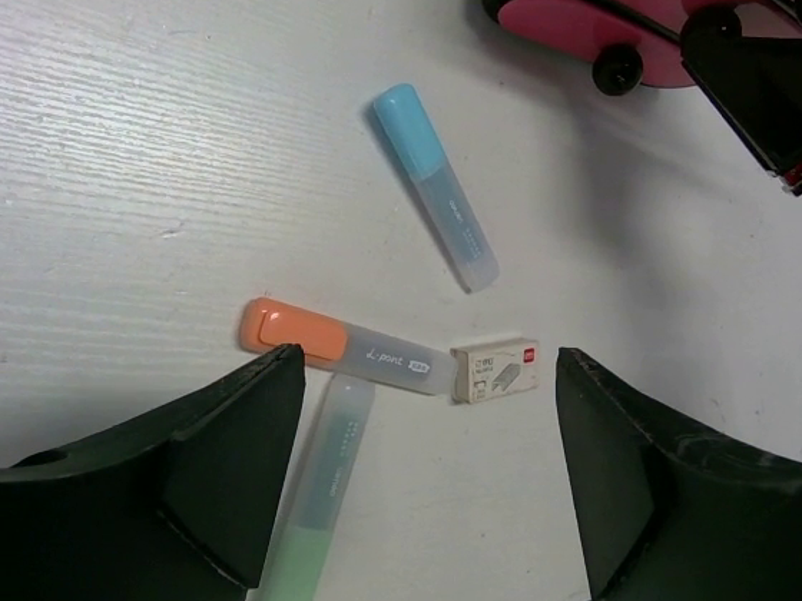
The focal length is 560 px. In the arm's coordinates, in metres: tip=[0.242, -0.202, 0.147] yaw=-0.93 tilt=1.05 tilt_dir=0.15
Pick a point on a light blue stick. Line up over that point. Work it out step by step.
Light blue stick: pixel (434, 188)
Spot straight below the gripper: (261, 330)
Gap right in the picture ≈ 0.090 m
Gap up in the picture ≈ 0.070 m
Picture right, in the arm's axes = (cos(yaw), sin(yaw)) = (cos(-0.93), sin(-0.93)) = (0.598, -0.802)
Picture up, in the arm's axes = (-sin(yaw), cos(yaw)) = (0.802, 0.598)
Move = gap right · picture right + gap up · picture up = 0.090 · (0.598, -0.802) + 0.070 · (0.802, 0.598) = (0.110, -0.030) m
New position = tip + move = (0.242, -0.202) + (0.110, -0.030) = (0.352, -0.232) m
Length of the move = √(0.110² + (-0.030)²) = 0.114 m
Lined up to begin with (within 0.02 m)? 0.114 ≥ 0.02, so no
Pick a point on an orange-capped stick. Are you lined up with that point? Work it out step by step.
Orange-capped stick: pixel (341, 347)
Spot straight below the gripper: (261, 330)
Gap right in the picture ≈ 0.038 m
Gap up in the picture ≈ -0.009 m
Picture right, in the arm's axes = (cos(yaw), sin(yaw)) = (cos(-0.93), sin(-0.93)) = (0.598, -0.802)
Picture up, in the arm's axes = (-sin(yaw), cos(yaw)) = (0.802, 0.598)
Move = gap right · picture right + gap up · picture up = 0.038 · (0.598, -0.802) + (-0.009) · (0.802, 0.598) = (0.016, -0.036) m
New position = tip + move = (0.242, -0.202) + (0.016, -0.036) = (0.258, -0.238) m
Length of the move = √(0.016² + (-0.036)²) = 0.039 m
Lined up (within 0.02 m)? 0.039 ≥ 0.02, so no
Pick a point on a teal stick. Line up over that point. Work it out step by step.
Teal stick: pixel (318, 502)
Spot straight below the gripper: (261, 330)
Gap right in the picture ≈ 0.028 m
Gap up in the picture ≈ -0.083 m
Picture right, in the arm's axes = (cos(yaw), sin(yaw)) = (cos(-0.93), sin(-0.93)) = (0.598, -0.802)
Picture up, in the arm's axes = (-sin(yaw), cos(yaw)) = (0.802, 0.598)
Move = gap right · picture right + gap up · picture up = 0.028 · (0.598, -0.802) + (-0.083) · (0.802, 0.598) = (-0.050, -0.072) m
New position = tip + move = (0.242, -0.202) + (-0.050, -0.072) = (0.192, -0.274) m
Length of the move = √((-0.050)² + (-0.072)²) = 0.088 m
Lined up to begin with (within 0.02 m)? 0.088 ≥ 0.02, so no
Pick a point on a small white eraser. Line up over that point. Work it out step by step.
Small white eraser: pixel (497, 372)
Spot straight below the gripper: (261, 330)
Gap right in the picture ≈ 0.136 m
Gap up in the picture ≈ -0.030 m
Picture right, in the arm's axes = (cos(yaw), sin(yaw)) = (cos(-0.93), sin(-0.93)) = (0.598, -0.802)
Picture up, in the arm's axes = (-sin(yaw), cos(yaw)) = (0.802, 0.598)
Move = gap right · picture right + gap up · picture up = 0.136 · (0.598, -0.802) + (-0.030) · (0.802, 0.598) = (0.057, -0.127) m
New position = tip + move = (0.242, -0.202) + (0.057, -0.127) = (0.299, -0.329) m
Length of the move = √(0.057² + (-0.127)²) = 0.139 m
Lined up to begin with (within 0.02 m)? 0.139 ≥ 0.02, so no
